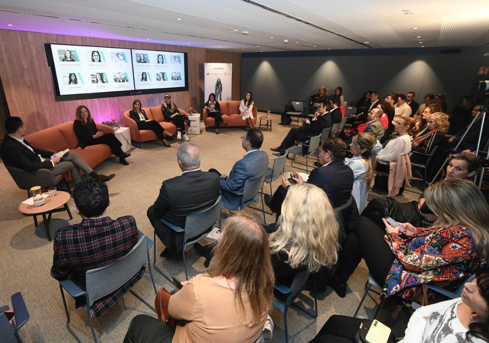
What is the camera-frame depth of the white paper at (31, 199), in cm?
295.1
